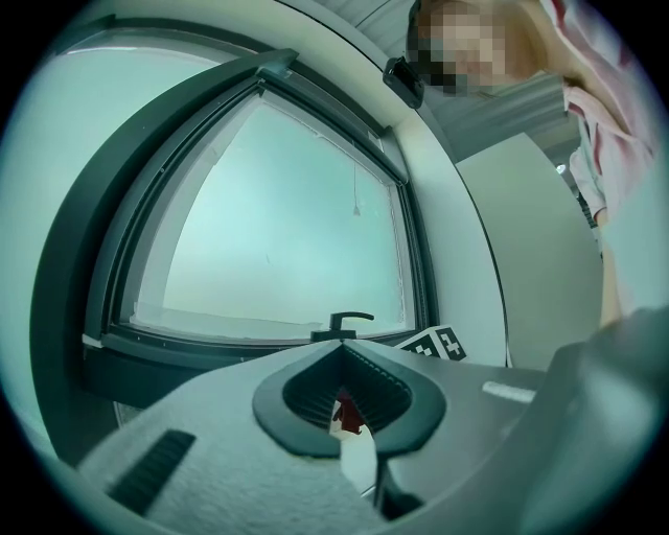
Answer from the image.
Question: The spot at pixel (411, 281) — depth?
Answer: It's 61.9 centimetres away.

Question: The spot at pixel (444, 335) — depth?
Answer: It's 18.6 centimetres away.

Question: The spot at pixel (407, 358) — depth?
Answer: It's 7.7 centimetres away.

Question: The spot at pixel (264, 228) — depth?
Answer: It's 32.4 centimetres away.

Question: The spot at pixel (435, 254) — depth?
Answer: It's 63.6 centimetres away.

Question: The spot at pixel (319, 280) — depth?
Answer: It's 38.3 centimetres away.

